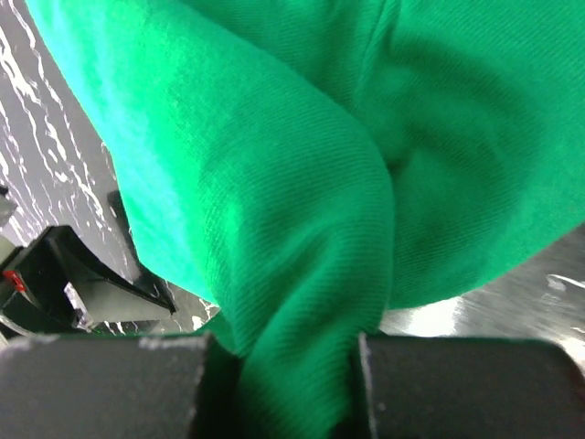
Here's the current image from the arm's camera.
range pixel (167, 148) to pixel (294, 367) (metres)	0.082
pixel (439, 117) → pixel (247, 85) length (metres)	0.067
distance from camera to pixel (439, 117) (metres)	0.124
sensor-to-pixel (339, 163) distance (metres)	0.094
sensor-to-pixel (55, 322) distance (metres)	0.256
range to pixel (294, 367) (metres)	0.067
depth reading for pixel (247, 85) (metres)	0.106
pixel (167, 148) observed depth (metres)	0.116
